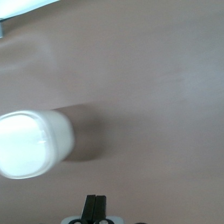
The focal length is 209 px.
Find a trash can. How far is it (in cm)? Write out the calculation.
Position in the image: (29, 143)
Opposite edges: (23, 110), (39, 175)
Span in pixels = √((39 - 23)² + (175 - 110)²) = 67 px
Physical span ≈ 12.2 cm
Depth = focal length × physical span / span in pixels = 209 × 12.2 / 67 = 38.1 cm
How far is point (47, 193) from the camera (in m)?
0.546
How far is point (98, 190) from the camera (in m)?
0.520
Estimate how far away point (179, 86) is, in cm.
45.6
